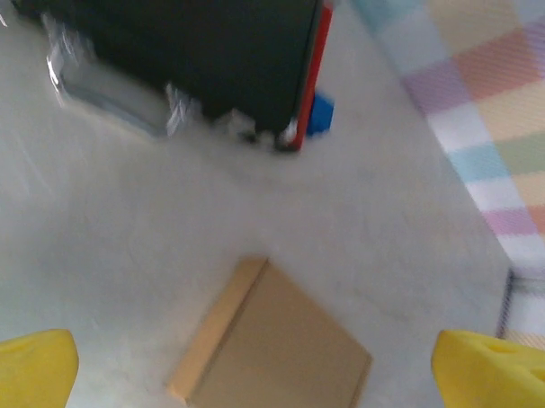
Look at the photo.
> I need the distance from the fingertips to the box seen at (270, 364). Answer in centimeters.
25.4 cm
